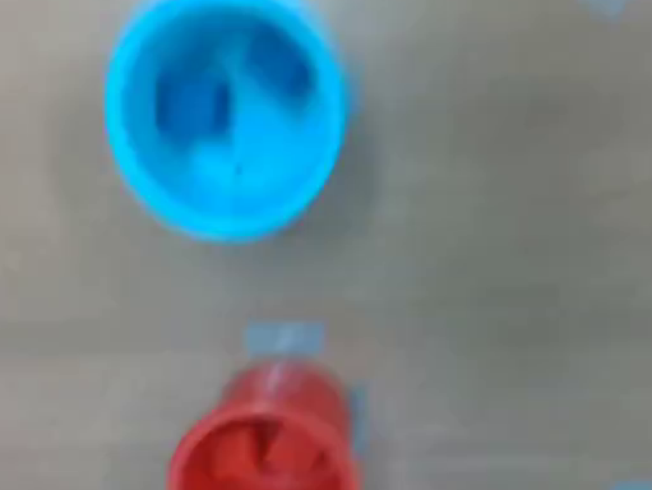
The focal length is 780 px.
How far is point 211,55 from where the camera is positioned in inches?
14.91

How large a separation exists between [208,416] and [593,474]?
225 mm

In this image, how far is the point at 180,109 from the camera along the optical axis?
0.38 m

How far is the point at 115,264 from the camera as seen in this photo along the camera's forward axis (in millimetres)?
427

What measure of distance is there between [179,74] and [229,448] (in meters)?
0.20

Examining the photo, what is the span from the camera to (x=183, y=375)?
0.44m

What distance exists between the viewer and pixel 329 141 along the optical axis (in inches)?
12.50

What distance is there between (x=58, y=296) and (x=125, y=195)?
72mm

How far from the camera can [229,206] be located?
0.36m

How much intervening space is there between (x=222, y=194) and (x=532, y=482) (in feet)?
0.80

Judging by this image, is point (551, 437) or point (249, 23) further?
point (551, 437)

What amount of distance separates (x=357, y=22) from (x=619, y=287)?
0.629 ft

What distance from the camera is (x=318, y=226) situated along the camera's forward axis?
0.41 metres

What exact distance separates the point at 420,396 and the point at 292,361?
7.4 cm

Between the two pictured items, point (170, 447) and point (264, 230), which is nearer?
point (264, 230)

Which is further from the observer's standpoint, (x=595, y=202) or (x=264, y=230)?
(x=595, y=202)

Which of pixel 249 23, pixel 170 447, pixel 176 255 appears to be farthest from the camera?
pixel 170 447

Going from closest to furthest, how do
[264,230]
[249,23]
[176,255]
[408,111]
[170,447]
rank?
[264,230]
[249,23]
[408,111]
[176,255]
[170,447]

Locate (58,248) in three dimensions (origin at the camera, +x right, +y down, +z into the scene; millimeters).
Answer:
(-144, 2, 427)

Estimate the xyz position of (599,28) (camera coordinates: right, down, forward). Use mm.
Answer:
(128, -102, 369)

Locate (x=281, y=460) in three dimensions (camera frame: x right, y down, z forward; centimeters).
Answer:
(-2.6, 12.4, 44.8)

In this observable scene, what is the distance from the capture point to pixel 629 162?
387mm

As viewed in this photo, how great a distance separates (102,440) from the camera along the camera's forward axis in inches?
18.14
